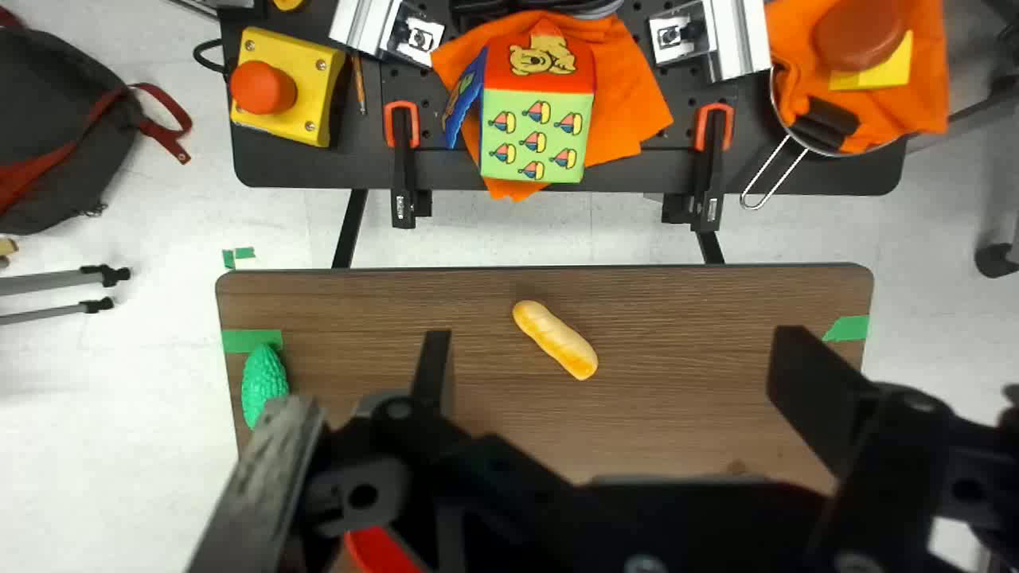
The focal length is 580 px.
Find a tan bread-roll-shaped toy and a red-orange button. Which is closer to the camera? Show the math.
Tan bread-roll-shaped toy: pixel (554, 340), depth ≈ 53.9 cm
Red-orange button: pixel (263, 87), depth ≈ 44.1 cm
Comparison: 44.1 < 53.9
Closer: red-orange button
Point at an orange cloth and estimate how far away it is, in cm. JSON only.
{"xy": [629, 127], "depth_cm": 49.9}
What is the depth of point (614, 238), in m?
1.211
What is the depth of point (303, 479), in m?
0.095
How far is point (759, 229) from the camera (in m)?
1.212
